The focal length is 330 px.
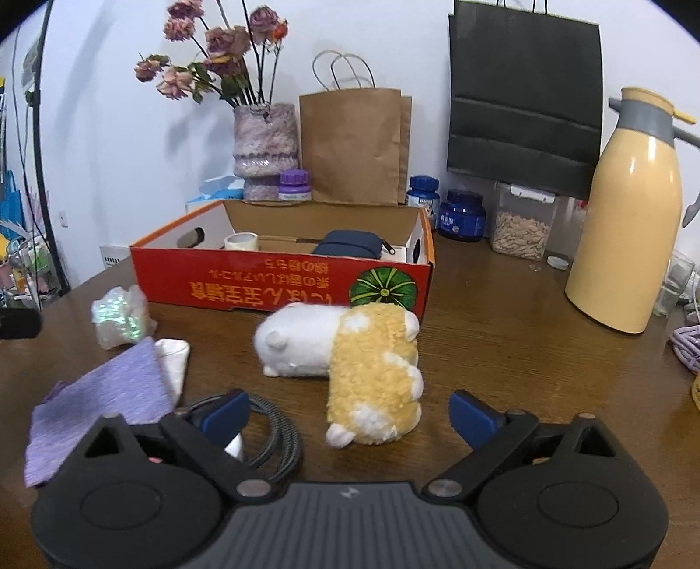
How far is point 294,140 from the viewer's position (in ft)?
1.87

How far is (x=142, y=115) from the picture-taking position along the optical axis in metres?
0.69

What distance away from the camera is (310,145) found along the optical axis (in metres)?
0.57

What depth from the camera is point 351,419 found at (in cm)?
17.3

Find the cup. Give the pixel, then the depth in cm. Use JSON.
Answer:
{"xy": [120, 317], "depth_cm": 24.3}

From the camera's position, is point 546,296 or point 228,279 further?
point 546,296

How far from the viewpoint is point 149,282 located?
324 mm

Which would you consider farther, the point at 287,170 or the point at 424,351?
the point at 287,170

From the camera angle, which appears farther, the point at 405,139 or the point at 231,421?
the point at 405,139

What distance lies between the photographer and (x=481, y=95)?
1.281ft

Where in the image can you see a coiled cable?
(274, 438)

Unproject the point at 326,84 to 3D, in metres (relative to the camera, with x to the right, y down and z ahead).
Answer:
(-0.051, -0.478, 0.544)

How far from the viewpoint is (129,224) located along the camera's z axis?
0.92 meters

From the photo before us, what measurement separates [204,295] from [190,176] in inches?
25.04

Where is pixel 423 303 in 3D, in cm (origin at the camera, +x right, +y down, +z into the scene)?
(6.4, -1.2, 28.4)

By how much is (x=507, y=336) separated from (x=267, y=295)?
24.3 cm

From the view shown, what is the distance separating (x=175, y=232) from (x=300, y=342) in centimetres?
28.7

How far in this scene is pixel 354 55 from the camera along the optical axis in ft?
1.63

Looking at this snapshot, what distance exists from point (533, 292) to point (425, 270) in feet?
0.74

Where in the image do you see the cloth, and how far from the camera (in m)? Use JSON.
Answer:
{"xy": [101, 403], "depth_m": 0.184}
